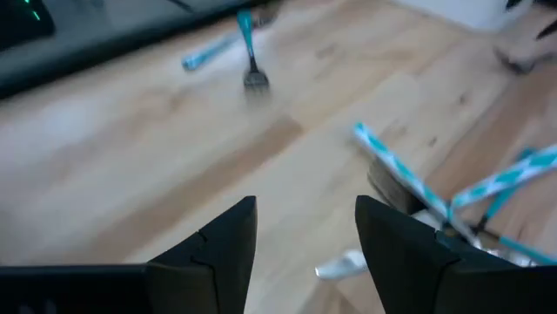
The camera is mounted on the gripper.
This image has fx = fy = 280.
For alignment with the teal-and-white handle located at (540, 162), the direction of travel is right.
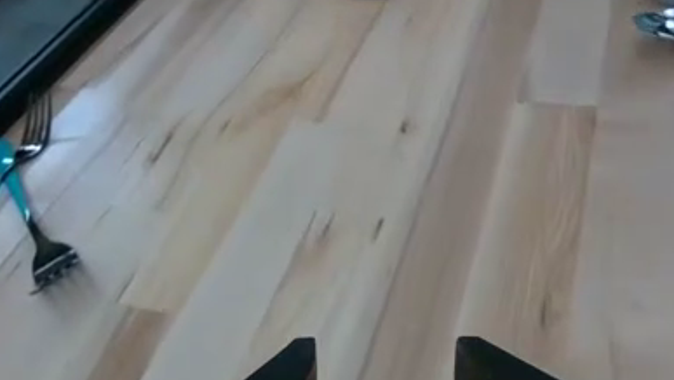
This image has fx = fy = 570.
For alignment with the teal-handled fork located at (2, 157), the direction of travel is left.
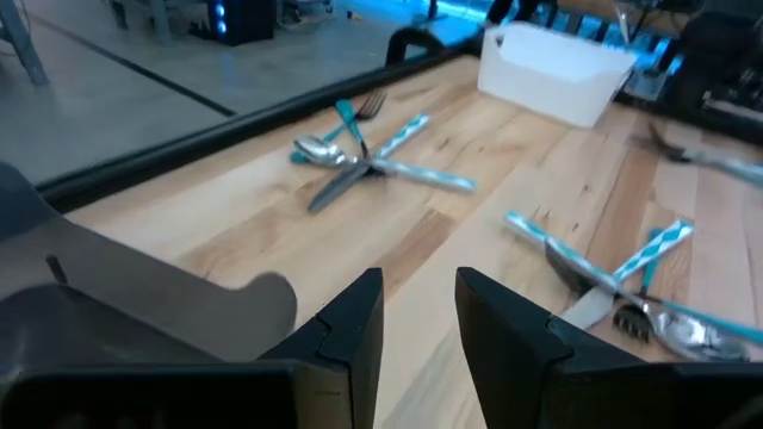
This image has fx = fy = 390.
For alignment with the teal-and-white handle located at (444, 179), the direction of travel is right.
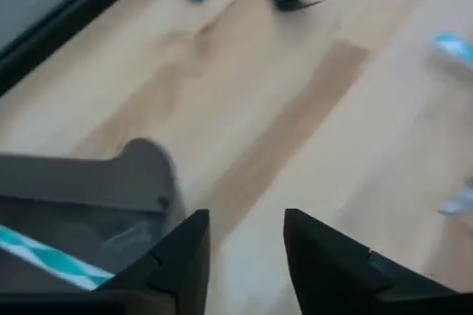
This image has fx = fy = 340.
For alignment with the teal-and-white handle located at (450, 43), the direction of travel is right.
